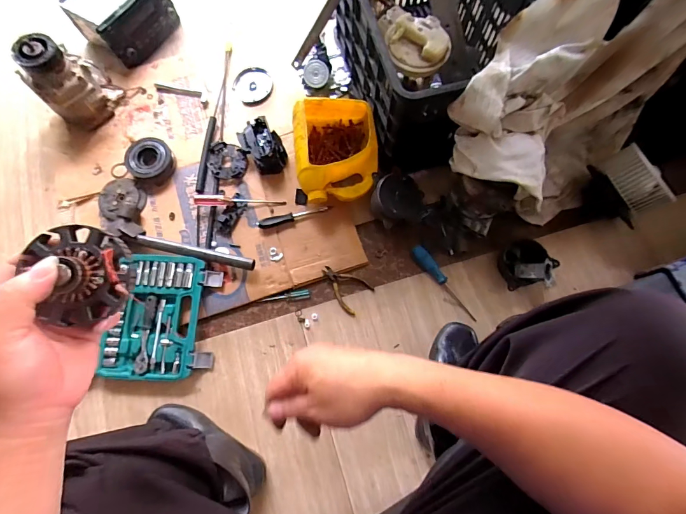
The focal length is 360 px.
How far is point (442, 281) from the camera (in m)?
0.757
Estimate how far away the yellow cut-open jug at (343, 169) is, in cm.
80.5
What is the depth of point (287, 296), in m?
0.785
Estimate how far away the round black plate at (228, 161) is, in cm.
85.7
